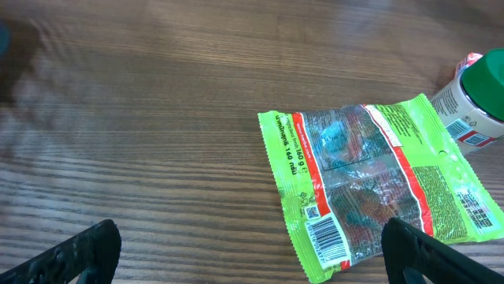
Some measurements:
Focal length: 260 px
With respect to the fingers, the jar at pixel (468,102) is located on the right.
The green packet at pixel (370,166) sits 15.2 cm from the gripper's fingertips.
The along-axis distance from the fingertips to the jar at pixel (468,102) works out to 14.0 cm.
